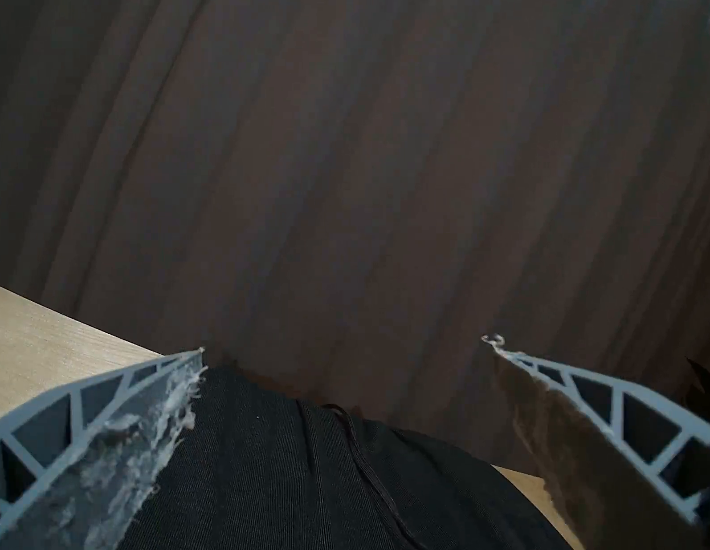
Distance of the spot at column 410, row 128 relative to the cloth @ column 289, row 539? 95.7 cm
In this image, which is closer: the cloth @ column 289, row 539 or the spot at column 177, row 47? the cloth @ column 289, row 539
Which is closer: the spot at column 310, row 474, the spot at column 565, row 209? the spot at column 310, row 474
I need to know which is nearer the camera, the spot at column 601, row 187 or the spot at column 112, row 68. the spot at column 112, row 68
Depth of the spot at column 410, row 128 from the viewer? 105.6 cm
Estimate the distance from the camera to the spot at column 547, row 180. 109.6 cm
